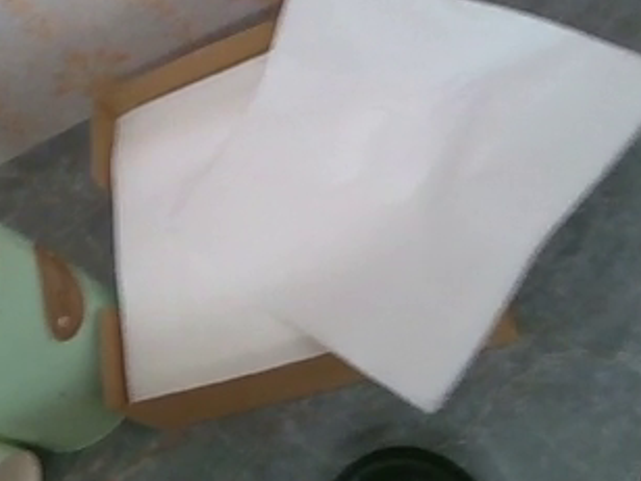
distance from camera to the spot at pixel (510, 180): 0.385 meters
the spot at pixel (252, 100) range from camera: 0.475 meters
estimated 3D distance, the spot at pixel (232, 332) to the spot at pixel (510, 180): 0.160 meters
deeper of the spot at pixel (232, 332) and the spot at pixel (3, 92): the spot at pixel (3, 92)
